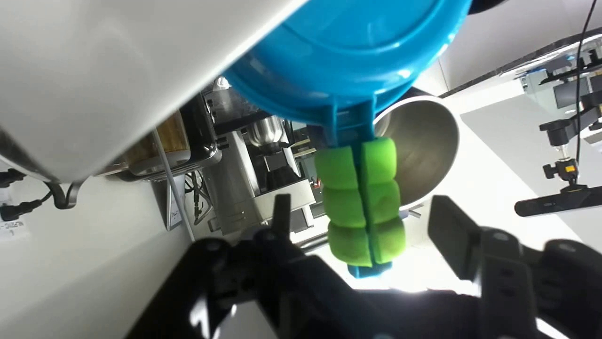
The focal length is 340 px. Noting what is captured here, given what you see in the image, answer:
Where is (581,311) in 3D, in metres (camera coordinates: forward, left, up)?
(0.115, -0.094, -0.047)

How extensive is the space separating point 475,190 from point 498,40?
1.595 meters

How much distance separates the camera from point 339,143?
15.7 cm

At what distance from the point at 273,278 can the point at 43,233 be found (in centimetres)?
57.0

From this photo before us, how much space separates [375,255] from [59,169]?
0.132 m

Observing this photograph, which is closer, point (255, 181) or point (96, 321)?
point (96, 321)

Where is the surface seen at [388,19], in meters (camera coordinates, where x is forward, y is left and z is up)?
(0.125, -0.032, 0.055)

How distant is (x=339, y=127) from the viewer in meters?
0.153

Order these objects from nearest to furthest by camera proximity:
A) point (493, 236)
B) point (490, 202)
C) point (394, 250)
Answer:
point (493, 236), point (394, 250), point (490, 202)

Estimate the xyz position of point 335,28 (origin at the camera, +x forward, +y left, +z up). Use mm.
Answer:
(122, -12, 50)

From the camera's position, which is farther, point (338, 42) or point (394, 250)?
point (394, 250)

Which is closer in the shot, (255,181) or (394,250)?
(394,250)

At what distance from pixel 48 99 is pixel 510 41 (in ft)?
12.677

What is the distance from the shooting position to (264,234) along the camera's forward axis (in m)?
0.121

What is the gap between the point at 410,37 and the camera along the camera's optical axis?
0.129 metres

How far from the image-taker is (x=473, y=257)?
131 mm

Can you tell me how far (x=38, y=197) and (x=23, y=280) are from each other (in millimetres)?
136

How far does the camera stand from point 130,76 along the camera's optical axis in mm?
62

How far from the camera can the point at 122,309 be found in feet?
2.299

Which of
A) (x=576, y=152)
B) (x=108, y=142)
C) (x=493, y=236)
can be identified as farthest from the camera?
(x=576, y=152)

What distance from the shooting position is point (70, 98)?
6.0 cm

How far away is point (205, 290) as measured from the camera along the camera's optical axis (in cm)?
9.2
